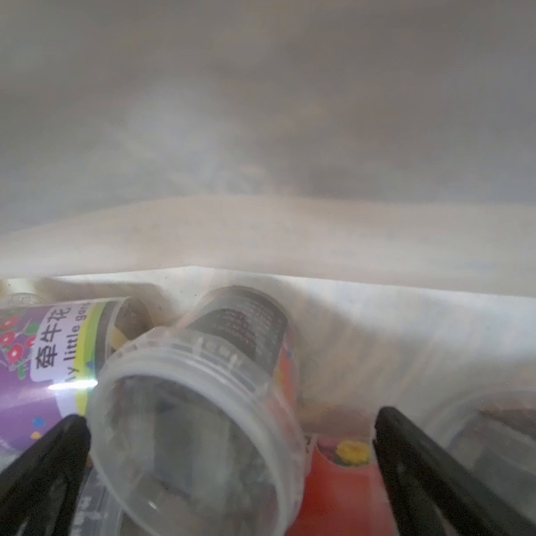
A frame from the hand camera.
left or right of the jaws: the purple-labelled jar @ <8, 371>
Left

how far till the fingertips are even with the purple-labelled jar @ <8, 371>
40 millimeters

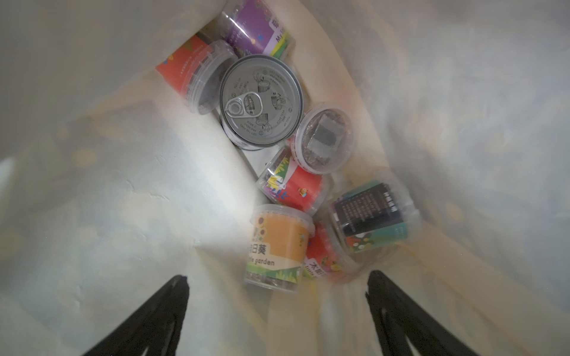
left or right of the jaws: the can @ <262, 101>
Left

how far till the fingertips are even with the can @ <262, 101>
125 millimeters

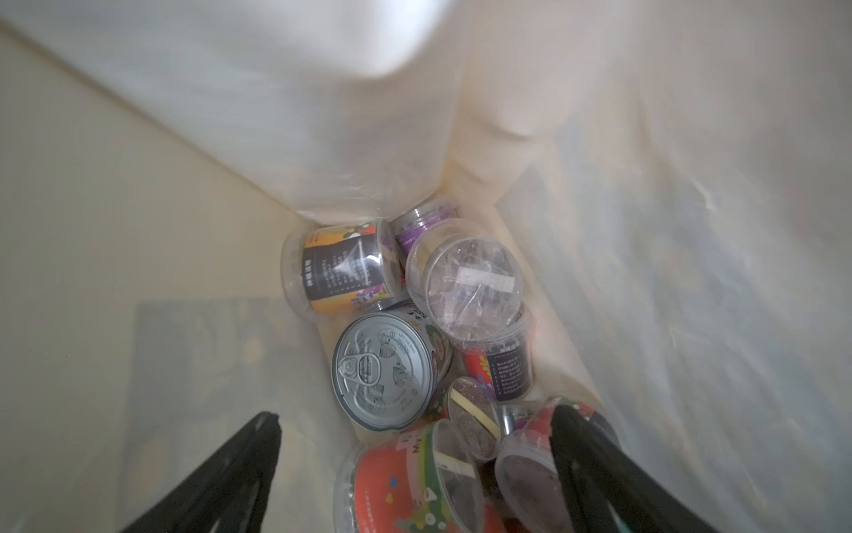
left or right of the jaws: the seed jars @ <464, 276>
Right

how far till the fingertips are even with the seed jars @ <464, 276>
107 millimeters

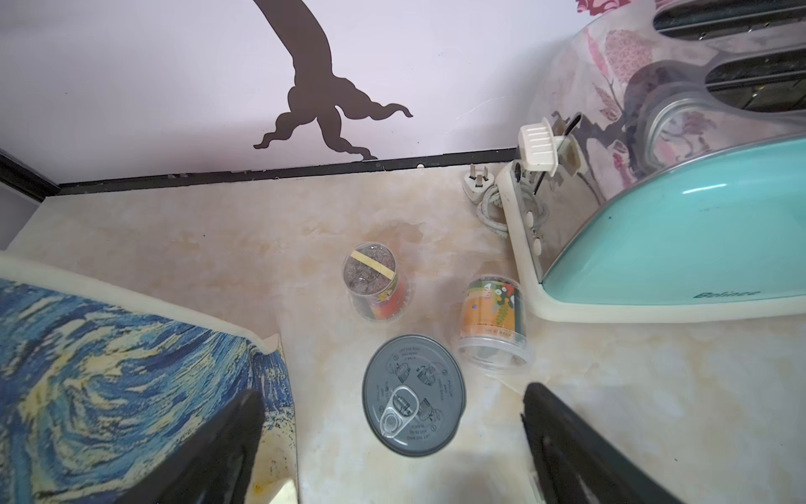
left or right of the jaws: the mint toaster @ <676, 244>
Right

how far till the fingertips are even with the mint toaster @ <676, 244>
102 millimeters

